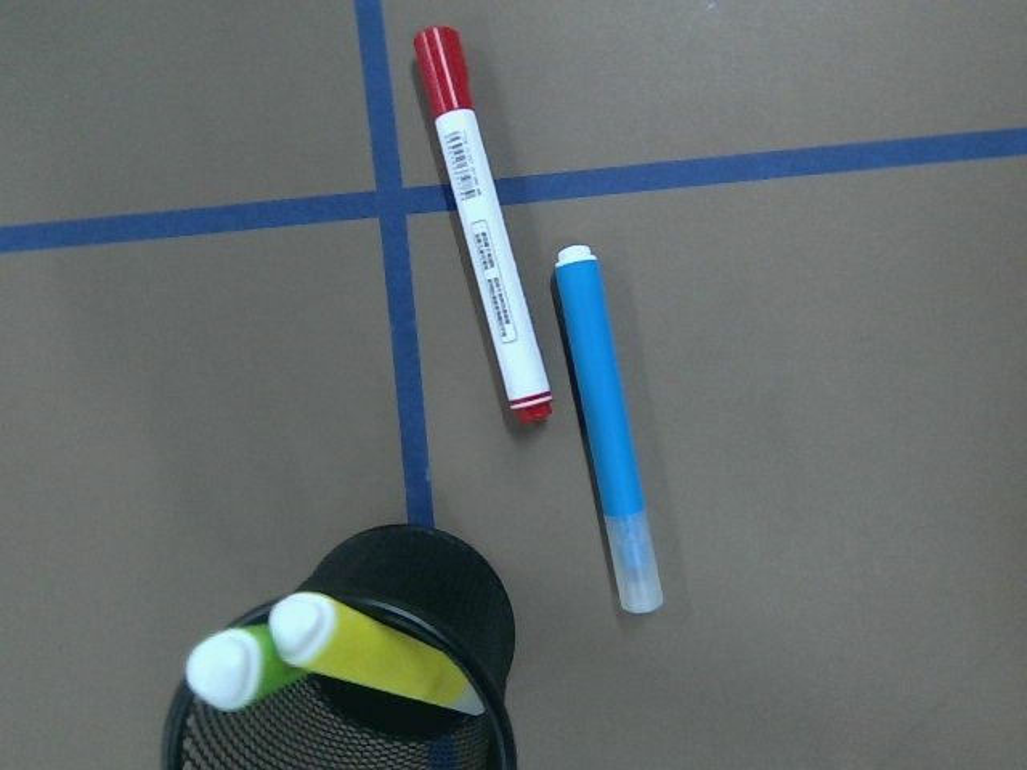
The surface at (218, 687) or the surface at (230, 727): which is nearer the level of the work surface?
surface at (230, 727)

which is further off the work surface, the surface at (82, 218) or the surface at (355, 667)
surface at (355, 667)

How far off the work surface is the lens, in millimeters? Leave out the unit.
275

